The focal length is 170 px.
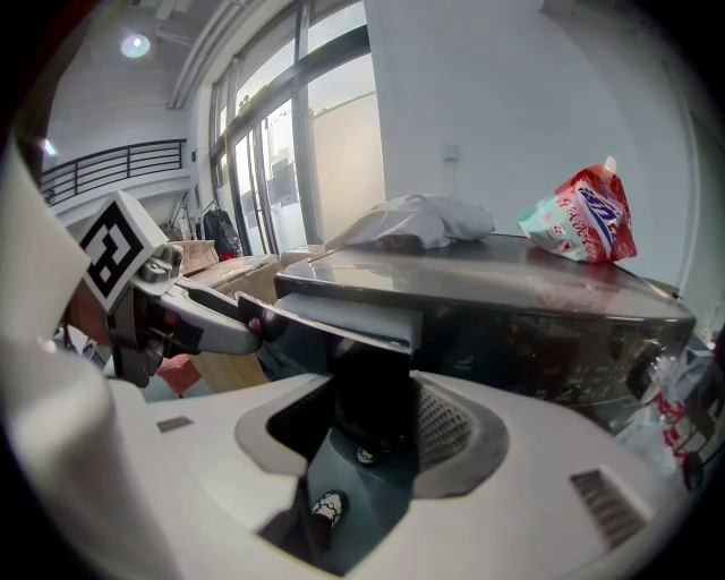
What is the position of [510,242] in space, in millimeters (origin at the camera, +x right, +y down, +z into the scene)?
(316, -102, 315)

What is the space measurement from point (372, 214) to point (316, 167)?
1.571 metres

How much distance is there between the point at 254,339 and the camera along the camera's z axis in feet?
0.429

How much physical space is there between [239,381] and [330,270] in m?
0.559

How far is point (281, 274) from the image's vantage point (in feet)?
0.707

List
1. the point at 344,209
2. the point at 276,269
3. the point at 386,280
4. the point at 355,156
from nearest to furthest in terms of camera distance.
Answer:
the point at 386,280
the point at 276,269
the point at 355,156
the point at 344,209

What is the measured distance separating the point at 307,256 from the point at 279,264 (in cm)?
64.7

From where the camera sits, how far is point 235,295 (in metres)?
0.441

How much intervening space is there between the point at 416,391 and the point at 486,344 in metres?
0.068

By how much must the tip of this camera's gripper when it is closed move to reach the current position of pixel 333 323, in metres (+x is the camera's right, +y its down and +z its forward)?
(-0.024, -0.023, 0.034)

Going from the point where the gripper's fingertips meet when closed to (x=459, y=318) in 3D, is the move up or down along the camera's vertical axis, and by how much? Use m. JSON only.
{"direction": "up", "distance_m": 0.031}

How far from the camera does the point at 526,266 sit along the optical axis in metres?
0.167

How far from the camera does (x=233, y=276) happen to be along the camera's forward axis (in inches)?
17.74

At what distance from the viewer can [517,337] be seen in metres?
0.096

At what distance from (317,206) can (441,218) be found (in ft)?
5.258

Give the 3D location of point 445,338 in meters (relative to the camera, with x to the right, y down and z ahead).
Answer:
(0.058, 0.039, 0.122)

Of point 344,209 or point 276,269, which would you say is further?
point 344,209

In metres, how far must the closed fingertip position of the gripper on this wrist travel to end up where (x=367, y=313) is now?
0.052

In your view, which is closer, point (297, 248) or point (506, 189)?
point (506, 189)

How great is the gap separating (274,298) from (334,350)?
627 mm

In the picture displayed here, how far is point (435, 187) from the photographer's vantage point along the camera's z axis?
0.810 meters

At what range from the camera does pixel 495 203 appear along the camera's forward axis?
70.4 cm

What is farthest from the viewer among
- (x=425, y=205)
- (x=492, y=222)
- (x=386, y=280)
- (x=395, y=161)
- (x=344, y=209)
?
(x=344, y=209)

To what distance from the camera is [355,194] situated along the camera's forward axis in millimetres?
1338

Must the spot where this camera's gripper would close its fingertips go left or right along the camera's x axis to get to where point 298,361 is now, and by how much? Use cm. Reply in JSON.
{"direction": "left", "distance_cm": 4.6}

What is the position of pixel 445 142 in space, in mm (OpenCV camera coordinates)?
(394, -763, 685)

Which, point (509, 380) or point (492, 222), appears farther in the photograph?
point (492, 222)
